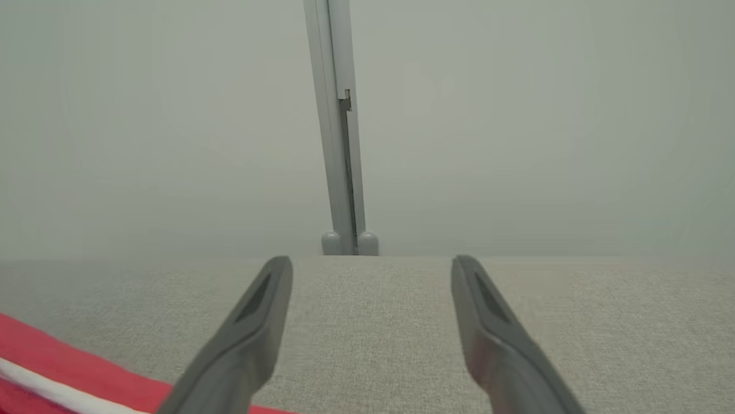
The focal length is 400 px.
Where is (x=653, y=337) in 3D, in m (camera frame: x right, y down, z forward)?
(0.215, 0.098, 0.288)

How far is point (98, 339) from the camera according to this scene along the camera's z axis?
1.010 ft

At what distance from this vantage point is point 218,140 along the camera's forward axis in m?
0.726

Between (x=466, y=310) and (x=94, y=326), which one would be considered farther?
(x=94, y=326)

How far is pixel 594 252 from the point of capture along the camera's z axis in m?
0.714

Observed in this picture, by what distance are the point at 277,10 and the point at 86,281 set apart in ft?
1.557

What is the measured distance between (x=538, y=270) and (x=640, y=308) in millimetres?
90

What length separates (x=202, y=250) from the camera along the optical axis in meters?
0.819

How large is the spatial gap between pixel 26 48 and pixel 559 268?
0.932 metres

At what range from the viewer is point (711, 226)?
2.197 ft

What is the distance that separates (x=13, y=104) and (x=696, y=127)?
1209 millimetres

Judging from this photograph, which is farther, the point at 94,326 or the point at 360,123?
the point at 360,123

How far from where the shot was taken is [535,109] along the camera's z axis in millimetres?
636

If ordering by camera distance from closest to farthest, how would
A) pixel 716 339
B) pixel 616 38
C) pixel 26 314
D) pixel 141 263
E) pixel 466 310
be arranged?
pixel 466 310
pixel 716 339
pixel 26 314
pixel 141 263
pixel 616 38

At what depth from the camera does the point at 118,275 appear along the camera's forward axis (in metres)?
0.422

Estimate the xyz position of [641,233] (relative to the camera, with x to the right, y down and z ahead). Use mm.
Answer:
(482, 47, 691)

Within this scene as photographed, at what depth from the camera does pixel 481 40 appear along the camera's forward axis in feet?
2.001
